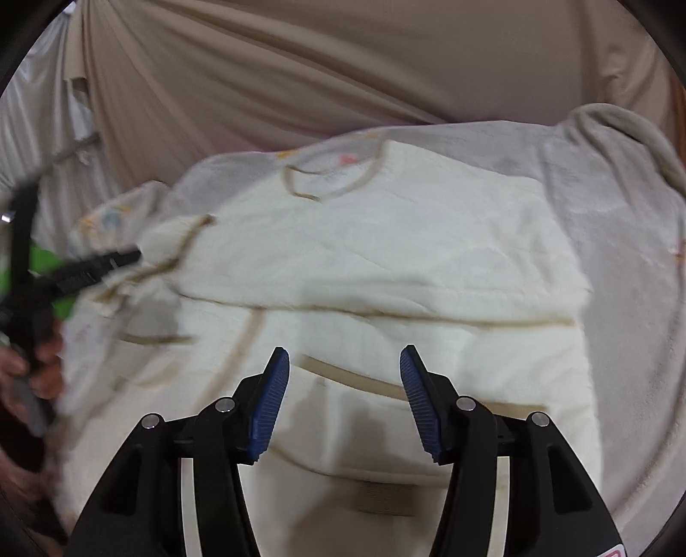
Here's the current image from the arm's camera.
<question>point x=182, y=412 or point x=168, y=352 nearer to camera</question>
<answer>Point x=182, y=412</answer>
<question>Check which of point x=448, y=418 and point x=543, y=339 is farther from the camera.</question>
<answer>Point x=543, y=339</answer>
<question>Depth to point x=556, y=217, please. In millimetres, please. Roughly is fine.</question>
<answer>Approx. 212 millimeters</answer>
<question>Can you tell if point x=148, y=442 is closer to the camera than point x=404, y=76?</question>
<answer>Yes</answer>
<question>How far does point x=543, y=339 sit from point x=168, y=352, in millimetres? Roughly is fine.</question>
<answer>Approx. 302 millimeters</answer>
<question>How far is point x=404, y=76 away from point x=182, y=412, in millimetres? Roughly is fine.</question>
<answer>Approx. 608 millimeters</answer>
